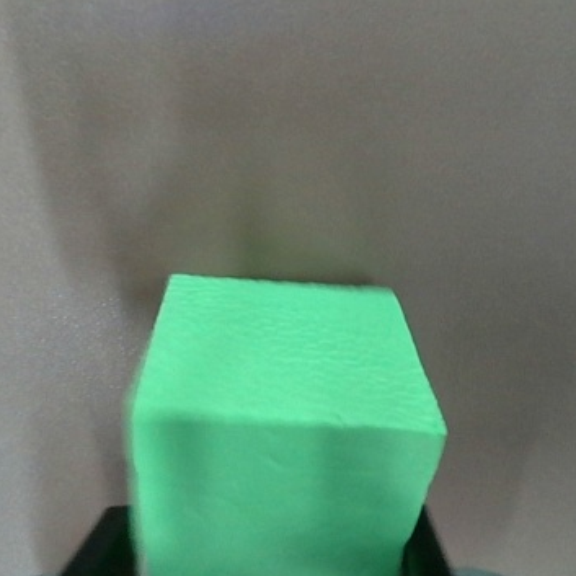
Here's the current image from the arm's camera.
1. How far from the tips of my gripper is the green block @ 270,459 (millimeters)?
Around 55 millimeters
